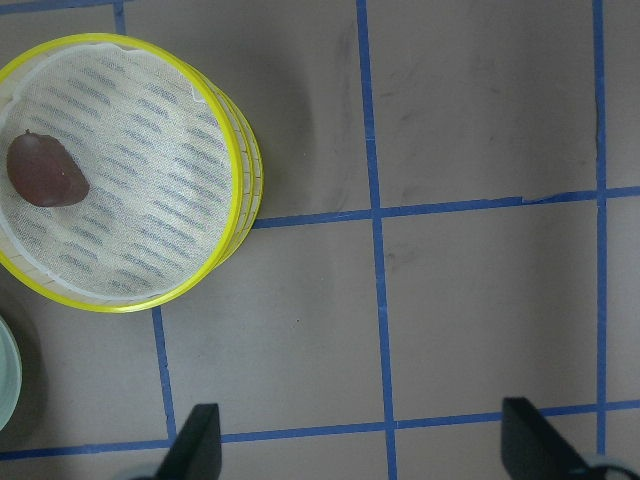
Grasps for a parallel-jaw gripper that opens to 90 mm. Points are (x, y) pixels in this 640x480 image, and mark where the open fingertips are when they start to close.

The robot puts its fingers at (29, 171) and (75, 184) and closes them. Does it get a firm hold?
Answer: No

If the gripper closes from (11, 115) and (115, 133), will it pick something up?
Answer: No

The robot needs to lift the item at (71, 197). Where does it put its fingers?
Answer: [[26, 208], [77, 136]]

